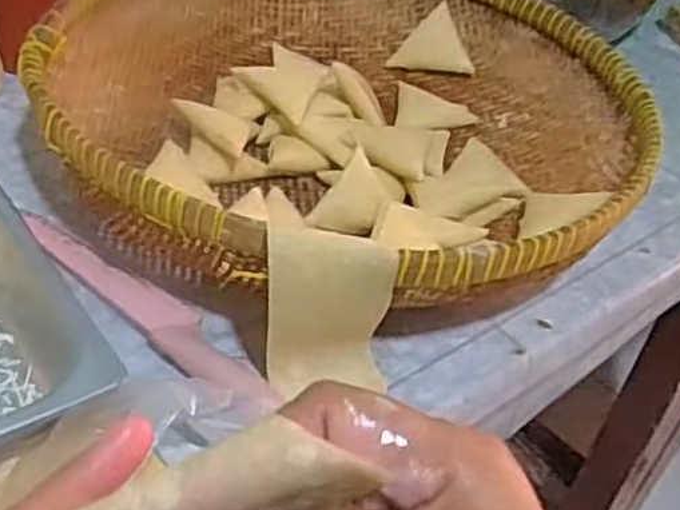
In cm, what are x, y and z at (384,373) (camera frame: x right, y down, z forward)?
(2.5, 7.3, 53.1)

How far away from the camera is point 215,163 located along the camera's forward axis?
66.0cm

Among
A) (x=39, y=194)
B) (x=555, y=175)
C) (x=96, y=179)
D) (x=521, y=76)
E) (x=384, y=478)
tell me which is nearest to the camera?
(x=384, y=478)

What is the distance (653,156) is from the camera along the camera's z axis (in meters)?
0.582

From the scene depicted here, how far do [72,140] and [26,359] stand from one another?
134 mm

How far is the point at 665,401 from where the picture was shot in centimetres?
99.7

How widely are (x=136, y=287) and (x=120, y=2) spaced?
295 millimetres

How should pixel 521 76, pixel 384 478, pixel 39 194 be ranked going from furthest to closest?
pixel 521 76 → pixel 39 194 → pixel 384 478

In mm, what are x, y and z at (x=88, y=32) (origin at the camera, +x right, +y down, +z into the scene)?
(-206, -181, 681)

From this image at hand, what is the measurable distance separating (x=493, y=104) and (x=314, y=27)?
180 millimetres

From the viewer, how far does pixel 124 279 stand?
21.73 inches

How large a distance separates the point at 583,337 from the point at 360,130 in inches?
8.93

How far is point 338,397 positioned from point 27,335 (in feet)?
1.113

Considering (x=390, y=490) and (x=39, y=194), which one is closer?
(x=390, y=490)

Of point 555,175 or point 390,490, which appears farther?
point 555,175

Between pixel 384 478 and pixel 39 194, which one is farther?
pixel 39 194

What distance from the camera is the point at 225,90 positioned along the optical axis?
2.330 feet

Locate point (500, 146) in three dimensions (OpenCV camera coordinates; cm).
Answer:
(12.8, -8.9, 72.6)

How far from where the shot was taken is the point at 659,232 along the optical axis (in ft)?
2.216

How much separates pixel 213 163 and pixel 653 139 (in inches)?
12.31

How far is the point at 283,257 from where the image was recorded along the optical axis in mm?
444

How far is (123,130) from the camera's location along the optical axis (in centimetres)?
65.4

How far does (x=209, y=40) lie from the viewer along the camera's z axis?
2.475ft
